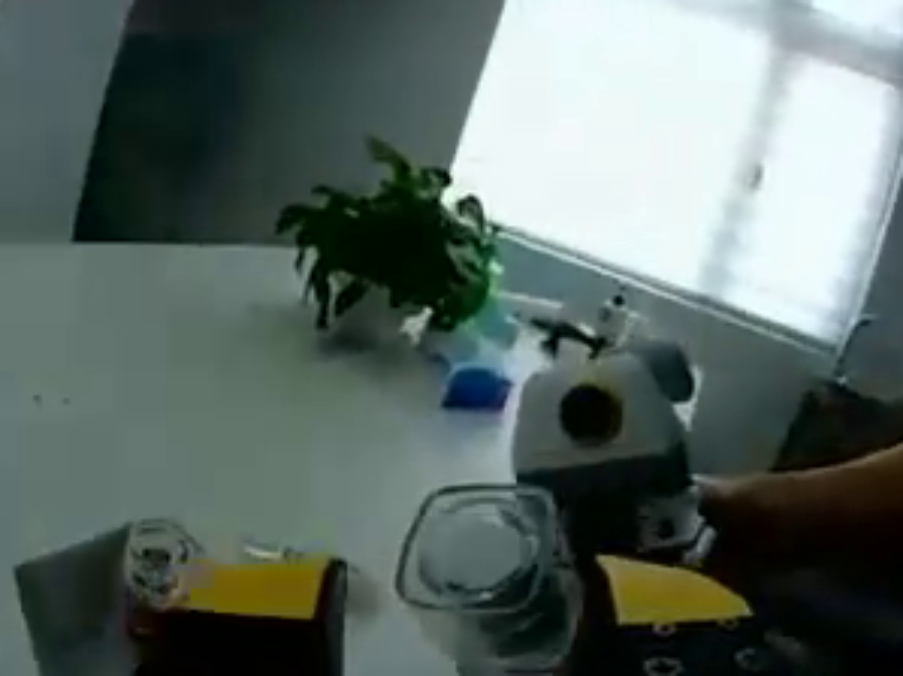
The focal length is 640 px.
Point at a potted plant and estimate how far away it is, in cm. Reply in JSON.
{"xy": [391, 251], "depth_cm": 108.7}
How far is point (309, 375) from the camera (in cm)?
93.3
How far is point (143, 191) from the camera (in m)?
3.392
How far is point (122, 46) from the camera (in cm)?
348.3
